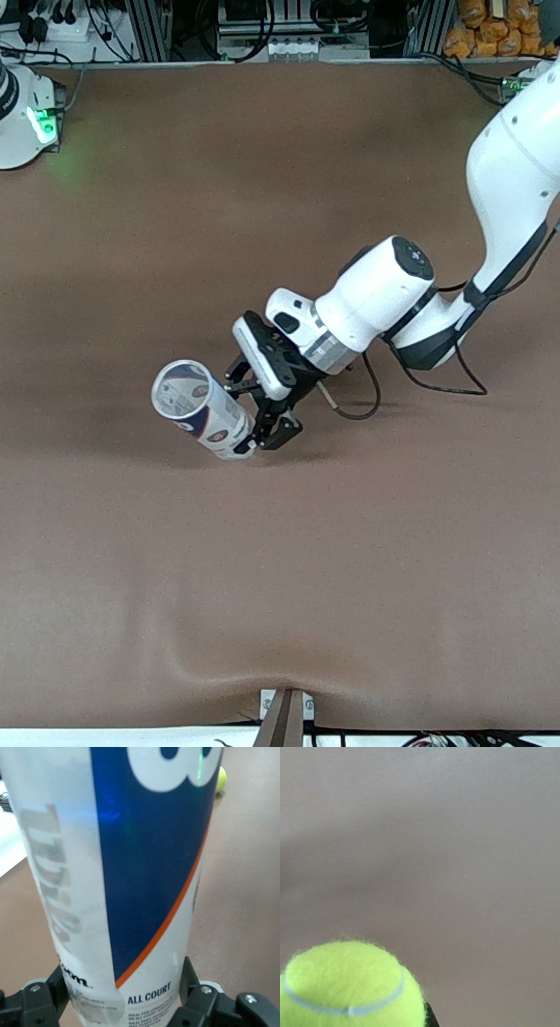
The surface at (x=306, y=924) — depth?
about 54 cm

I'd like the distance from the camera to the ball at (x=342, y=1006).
about 11 cm

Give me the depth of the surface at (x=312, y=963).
about 12 cm

